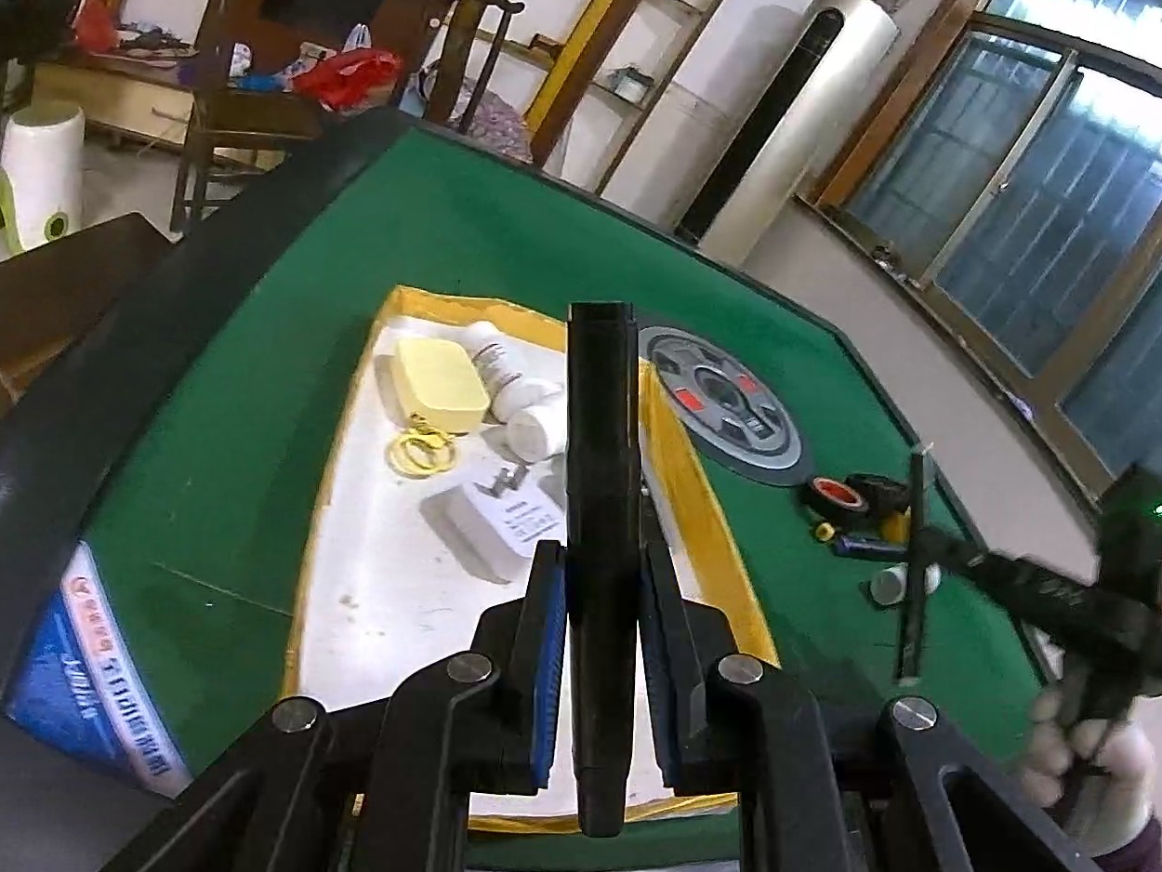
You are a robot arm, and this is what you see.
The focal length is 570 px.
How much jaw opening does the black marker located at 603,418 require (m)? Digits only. 0.014
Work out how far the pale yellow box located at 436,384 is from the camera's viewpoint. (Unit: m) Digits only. 0.292
